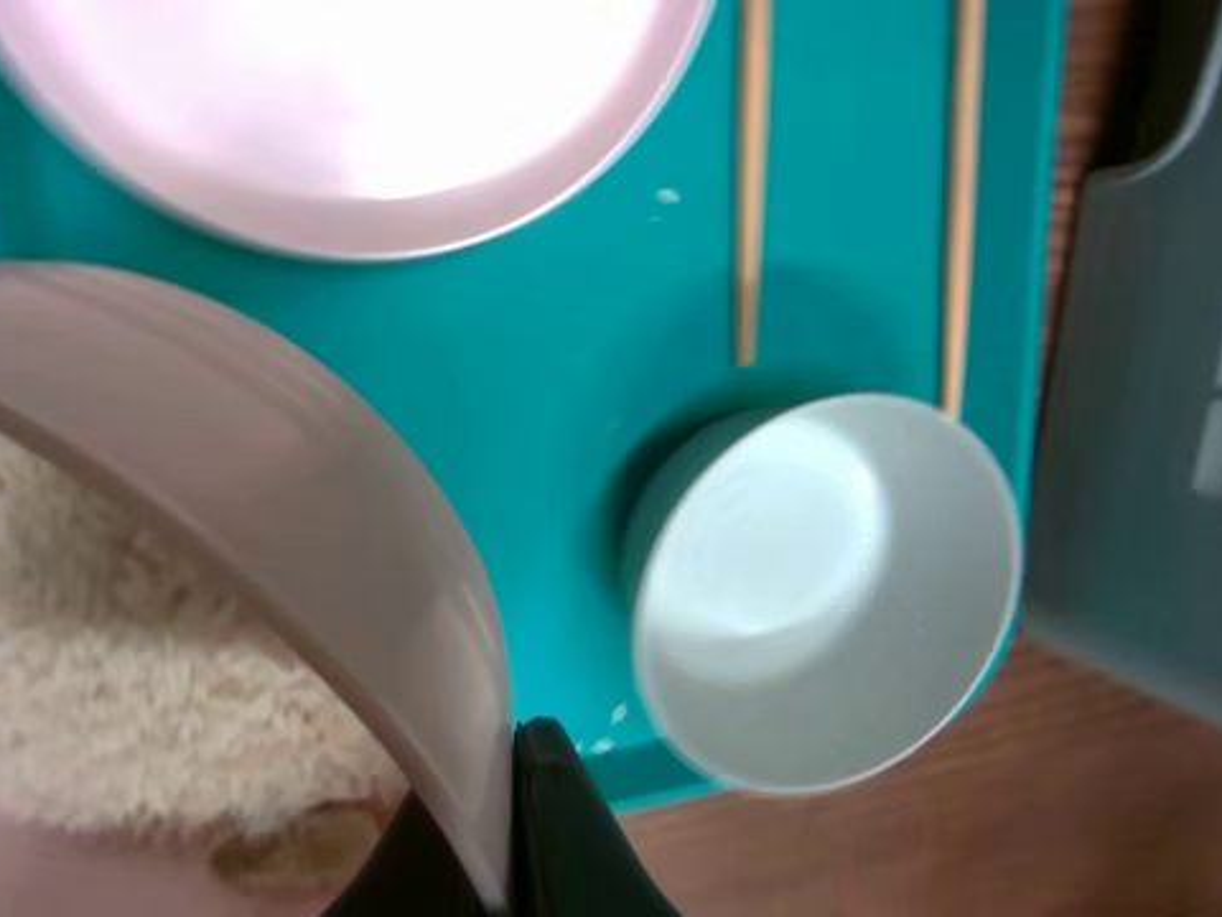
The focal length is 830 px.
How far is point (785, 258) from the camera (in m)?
0.26
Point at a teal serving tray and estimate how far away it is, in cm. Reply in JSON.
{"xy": [530, 345], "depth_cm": 24.6}
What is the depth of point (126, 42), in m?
0.20
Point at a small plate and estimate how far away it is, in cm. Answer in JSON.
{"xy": [347, 128], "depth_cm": 21.9}
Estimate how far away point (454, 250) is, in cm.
21.4
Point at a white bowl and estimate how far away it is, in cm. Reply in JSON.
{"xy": [823, 561], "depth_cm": 28.1}
